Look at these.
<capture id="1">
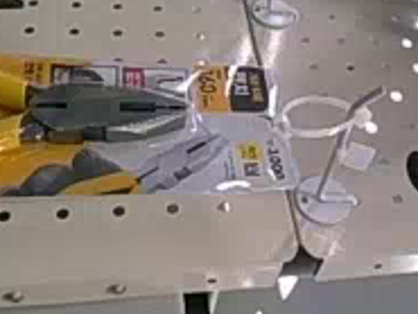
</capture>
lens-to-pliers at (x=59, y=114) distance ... 7.7 inches.
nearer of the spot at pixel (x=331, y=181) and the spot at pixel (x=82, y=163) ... The spot at pixel (x=82, y=163).
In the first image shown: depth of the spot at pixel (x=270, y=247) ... 10.6 inches.
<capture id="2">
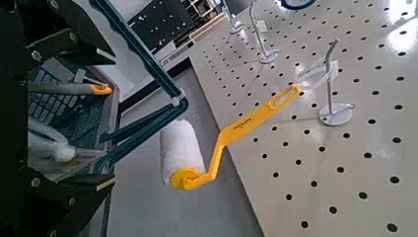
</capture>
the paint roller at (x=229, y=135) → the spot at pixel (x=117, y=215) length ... 11.4 inches.
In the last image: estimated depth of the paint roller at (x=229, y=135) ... 8.5 inches.
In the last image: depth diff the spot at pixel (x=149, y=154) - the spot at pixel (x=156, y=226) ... 4.6 inches.
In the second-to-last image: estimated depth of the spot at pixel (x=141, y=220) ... 10.6 inches.
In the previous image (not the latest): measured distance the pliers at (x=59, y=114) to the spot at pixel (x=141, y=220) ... 3.7 inches.
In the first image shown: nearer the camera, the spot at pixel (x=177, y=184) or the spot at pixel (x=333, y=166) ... The spot at pixel (x=177, y=184).
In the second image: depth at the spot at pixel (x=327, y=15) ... 14.7 inches.
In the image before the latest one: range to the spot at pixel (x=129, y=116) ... 7.8 inches.
